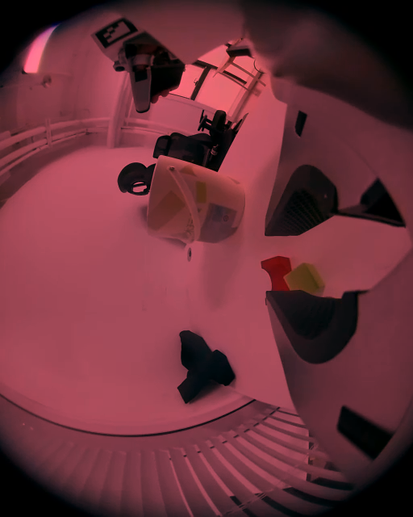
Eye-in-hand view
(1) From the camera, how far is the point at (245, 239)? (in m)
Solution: approximately 0.233 m
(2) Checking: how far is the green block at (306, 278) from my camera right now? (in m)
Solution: approximately 0.101 m
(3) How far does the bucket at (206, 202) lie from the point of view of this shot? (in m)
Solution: approximately 0.205 m
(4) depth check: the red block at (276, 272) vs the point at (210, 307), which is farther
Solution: the point at (210, 307)
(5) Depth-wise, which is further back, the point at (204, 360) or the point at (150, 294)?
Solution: the point at (150, 294)
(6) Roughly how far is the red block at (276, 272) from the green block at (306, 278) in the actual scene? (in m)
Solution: approximately 0.046 m
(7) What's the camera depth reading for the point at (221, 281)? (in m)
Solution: approximately 0.304 m
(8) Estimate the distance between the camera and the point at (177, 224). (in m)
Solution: approximately 0.215 m
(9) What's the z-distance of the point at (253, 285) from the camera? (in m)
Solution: approximately 0.205 m
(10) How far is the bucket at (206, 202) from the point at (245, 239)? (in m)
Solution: approximately 0.104 m
